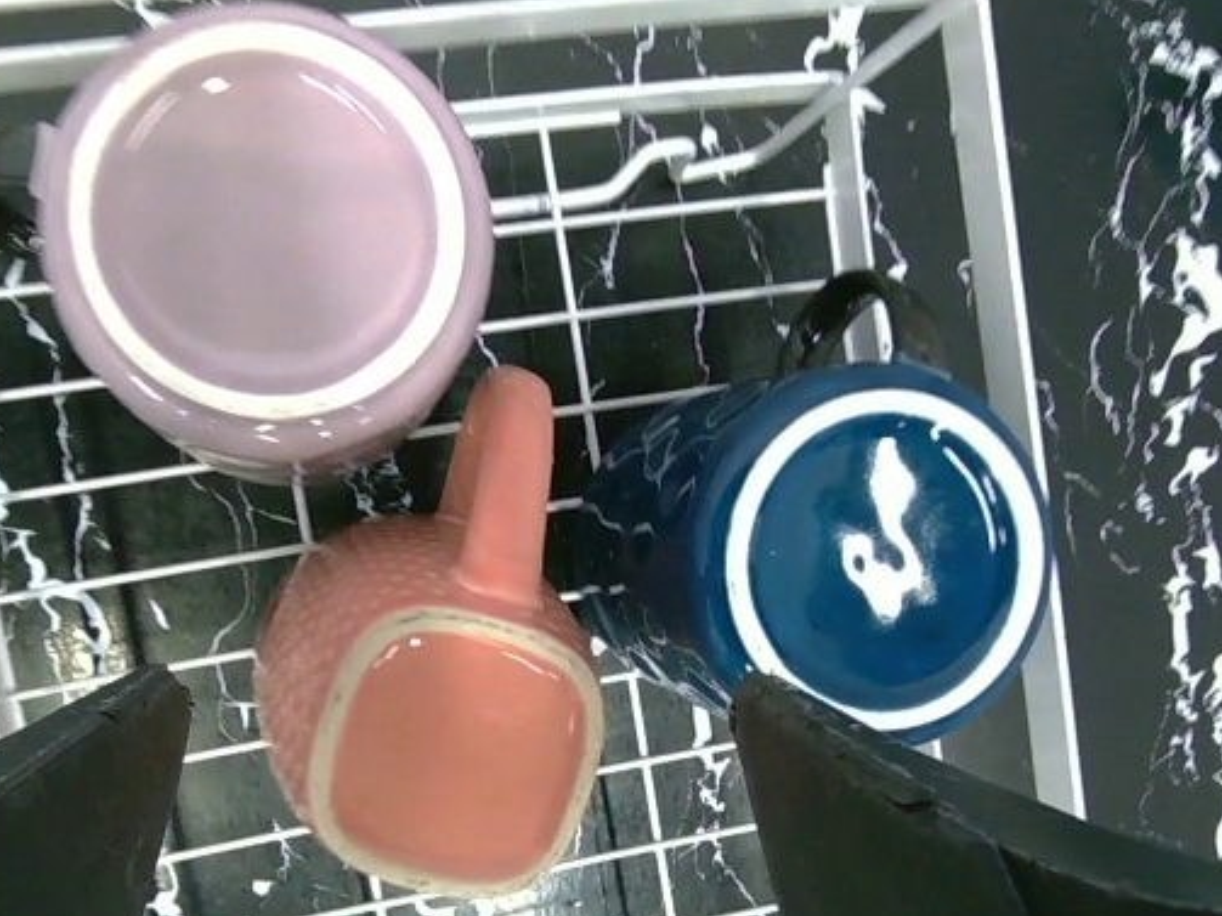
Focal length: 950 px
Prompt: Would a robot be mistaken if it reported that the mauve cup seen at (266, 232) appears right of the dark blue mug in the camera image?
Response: yes

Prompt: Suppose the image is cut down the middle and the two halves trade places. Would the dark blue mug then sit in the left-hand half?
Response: yes

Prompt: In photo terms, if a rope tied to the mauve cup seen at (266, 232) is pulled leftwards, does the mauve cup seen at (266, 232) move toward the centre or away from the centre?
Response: away from the centre

